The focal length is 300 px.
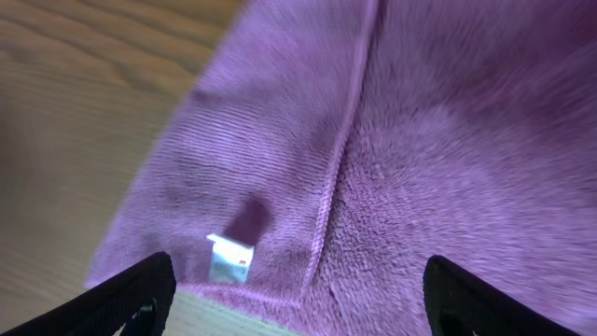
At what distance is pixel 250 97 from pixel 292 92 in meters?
0.023

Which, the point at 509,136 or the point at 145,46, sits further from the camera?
the point at 145,46

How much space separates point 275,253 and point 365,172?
6.2cm

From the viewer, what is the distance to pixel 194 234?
0.156 metres

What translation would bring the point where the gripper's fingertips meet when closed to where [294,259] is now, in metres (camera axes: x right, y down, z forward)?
(-0.001, 0.014, 0.065)

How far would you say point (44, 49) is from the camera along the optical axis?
0.182m

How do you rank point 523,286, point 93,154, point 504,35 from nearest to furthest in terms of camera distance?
point 504,35 < point 523,286 < point 93,154

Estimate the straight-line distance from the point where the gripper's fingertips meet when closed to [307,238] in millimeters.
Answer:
61

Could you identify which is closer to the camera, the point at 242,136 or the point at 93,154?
the point at 242,136

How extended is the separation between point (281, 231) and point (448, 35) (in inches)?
4.70

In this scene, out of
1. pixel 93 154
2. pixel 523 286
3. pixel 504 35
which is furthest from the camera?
pixel 93 154

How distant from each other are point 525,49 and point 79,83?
0.235 m

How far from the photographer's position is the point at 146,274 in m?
0.079

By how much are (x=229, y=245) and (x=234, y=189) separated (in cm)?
2.8

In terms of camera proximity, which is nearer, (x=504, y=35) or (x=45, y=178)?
(x=504, y=35)

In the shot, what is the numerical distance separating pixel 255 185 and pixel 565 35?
0.494 ft

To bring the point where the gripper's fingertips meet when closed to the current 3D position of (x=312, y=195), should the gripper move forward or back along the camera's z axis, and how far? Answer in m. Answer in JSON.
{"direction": "forward", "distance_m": 0.060}

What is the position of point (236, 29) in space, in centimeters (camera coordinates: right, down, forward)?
(-3.0, -6.9, 15.2)

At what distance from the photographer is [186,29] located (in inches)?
6.27

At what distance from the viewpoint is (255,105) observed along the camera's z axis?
158 mm

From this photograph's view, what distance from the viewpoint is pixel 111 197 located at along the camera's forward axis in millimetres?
197

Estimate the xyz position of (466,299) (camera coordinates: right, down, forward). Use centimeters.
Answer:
(4.1, 3.2, 7.2)

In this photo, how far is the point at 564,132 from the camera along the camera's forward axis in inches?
5.13

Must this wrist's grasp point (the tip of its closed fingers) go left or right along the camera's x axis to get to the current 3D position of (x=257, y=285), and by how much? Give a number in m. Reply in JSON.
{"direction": "left", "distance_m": 0.020}

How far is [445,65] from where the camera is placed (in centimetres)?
13.5

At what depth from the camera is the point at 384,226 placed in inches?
6.25

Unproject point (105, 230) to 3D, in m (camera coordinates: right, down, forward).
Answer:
(-0.129, 0.043, 0.204)
